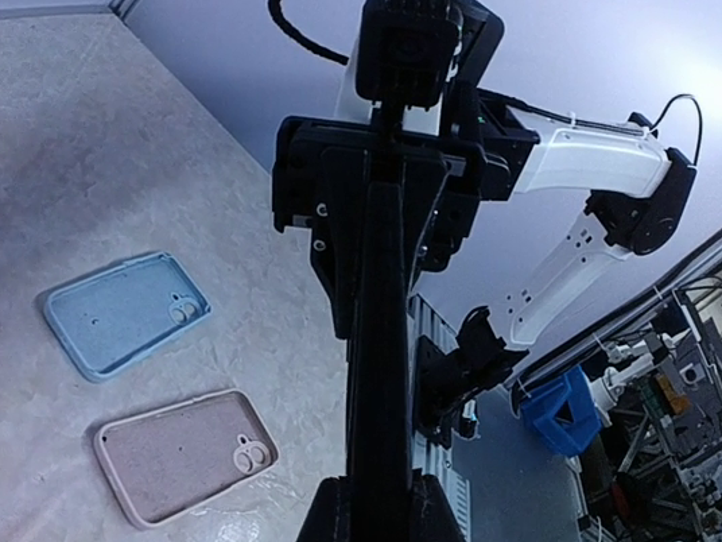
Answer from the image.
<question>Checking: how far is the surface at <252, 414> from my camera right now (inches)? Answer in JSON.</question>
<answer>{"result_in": 15.3}</answer>
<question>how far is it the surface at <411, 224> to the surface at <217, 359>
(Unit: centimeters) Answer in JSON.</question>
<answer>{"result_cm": 28.1}</answer>
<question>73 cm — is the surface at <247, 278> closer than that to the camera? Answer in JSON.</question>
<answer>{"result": true}</answer>
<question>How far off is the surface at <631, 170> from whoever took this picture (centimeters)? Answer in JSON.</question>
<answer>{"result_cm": 38.6}</answer>
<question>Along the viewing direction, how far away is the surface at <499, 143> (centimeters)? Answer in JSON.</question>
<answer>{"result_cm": 30.9}</answer>
